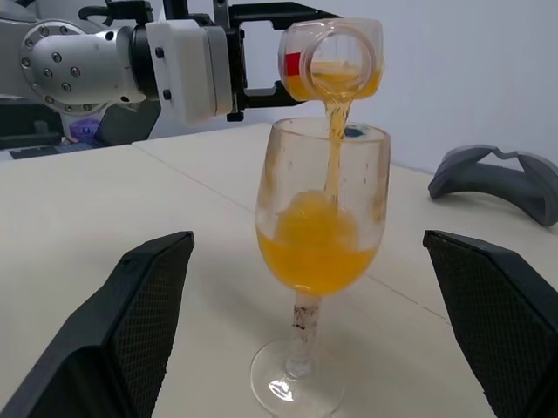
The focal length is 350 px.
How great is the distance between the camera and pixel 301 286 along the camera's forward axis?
18.1 cm

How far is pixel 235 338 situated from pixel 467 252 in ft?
0.726

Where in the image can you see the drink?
[335,131]

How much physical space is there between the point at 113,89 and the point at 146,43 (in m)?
0.037

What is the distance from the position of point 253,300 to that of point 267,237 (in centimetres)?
14.7

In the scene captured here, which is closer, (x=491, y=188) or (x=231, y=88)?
(x=231, y=88)

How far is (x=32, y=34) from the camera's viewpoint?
0.209 meters

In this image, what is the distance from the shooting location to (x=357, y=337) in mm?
281

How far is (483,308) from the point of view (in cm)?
7.4

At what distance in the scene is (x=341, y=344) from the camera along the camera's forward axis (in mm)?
274

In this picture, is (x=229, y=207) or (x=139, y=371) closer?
(x=139, y=371)

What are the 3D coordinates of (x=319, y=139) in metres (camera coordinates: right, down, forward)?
(0.020, -0.030, 0.150)

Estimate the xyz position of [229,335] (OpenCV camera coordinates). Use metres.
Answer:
(-0.035, 0.100, 0.269)

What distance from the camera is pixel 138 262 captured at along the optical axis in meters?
0.073

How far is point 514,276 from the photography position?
68 mm

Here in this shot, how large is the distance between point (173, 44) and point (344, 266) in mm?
135

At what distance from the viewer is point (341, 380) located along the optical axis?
243 mm

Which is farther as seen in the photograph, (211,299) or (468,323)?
(211,299)
